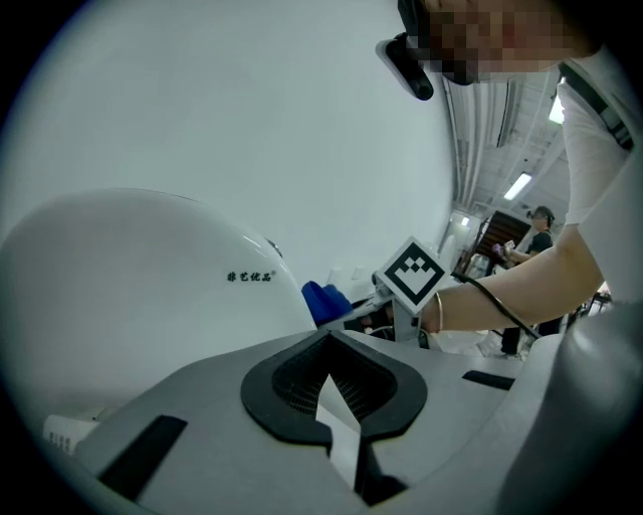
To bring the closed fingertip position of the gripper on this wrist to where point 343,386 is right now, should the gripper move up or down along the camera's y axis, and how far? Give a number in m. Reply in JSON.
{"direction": "down", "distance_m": 0.036}

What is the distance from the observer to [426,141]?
41.71 inches

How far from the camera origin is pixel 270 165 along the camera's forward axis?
1.348 ft

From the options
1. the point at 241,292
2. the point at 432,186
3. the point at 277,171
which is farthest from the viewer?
the point at 432,186

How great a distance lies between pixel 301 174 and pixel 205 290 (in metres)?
0.489

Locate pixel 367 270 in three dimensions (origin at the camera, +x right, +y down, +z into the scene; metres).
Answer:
(0.312, 0.105, 1.115)

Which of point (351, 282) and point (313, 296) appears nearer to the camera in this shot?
point (313, 296)

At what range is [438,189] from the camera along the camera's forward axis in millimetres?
1754

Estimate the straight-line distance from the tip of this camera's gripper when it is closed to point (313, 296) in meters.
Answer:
0.105

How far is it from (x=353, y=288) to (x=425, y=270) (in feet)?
3.120

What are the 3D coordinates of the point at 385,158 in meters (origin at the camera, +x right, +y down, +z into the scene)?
(0.347, -0.573, 0.764)

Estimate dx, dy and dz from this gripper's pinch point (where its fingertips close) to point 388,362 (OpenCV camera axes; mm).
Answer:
(23, -1, -47)

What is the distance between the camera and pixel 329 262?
78.9cm

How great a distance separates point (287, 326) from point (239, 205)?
392 mm

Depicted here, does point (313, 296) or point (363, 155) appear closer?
point (313, 296)

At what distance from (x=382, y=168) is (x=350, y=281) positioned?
0.736 m

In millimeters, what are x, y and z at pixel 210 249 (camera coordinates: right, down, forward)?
(-116, -6, 131)

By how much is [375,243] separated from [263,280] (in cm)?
99.2

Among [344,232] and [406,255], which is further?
[344,232]

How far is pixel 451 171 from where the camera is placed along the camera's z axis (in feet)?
7.093

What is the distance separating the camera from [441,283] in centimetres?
14.6

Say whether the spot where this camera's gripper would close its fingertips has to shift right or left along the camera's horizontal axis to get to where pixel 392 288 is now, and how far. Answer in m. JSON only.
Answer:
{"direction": "right", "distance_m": 0.067}

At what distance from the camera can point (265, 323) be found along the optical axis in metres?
0.157

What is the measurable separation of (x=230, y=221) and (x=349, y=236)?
0.727 m

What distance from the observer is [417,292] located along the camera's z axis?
0.152m

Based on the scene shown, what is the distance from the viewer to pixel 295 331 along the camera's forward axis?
0.172 meters

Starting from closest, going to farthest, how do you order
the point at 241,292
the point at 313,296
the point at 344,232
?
the point at 241,292 → the point at 313,296 → the point at 344,232
